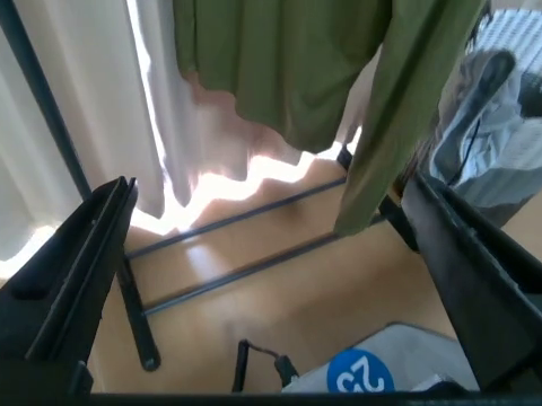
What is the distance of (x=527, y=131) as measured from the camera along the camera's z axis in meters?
0.68

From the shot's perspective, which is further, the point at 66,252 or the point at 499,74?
the point at 499,74

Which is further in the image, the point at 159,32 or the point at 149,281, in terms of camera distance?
the point at 149,281

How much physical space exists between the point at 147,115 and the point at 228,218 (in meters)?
0.36

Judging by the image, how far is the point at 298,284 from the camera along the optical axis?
88.4 centimetres

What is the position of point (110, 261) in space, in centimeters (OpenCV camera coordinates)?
(-5.7, 2.1, 12.8)

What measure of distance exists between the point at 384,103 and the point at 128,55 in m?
0.42

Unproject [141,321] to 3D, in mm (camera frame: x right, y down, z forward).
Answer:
(-280, 257, 780)

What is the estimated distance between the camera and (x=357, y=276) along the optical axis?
91.4 centimetres

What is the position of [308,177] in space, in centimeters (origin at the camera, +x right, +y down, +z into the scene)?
(10.6, -7.5, 108.8)

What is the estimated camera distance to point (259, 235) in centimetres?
95.5

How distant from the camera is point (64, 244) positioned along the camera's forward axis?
0.12 m

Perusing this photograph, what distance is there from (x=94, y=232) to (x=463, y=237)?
0.405 feet

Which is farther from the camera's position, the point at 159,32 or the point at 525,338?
the point at 159,32

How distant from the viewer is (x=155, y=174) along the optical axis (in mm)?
838

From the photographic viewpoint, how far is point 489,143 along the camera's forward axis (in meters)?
0.68

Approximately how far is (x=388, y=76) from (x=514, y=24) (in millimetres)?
714

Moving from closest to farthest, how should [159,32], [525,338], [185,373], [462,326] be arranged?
1. [525,338]
2. [462,326]
3. [159,32]
4. [185,373]

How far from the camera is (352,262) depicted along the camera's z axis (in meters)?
0.94

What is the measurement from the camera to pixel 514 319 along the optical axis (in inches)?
4.09

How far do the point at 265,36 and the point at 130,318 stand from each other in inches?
24.62

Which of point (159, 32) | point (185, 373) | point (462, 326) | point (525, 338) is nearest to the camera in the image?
point (525, 338)

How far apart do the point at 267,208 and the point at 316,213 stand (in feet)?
0.44
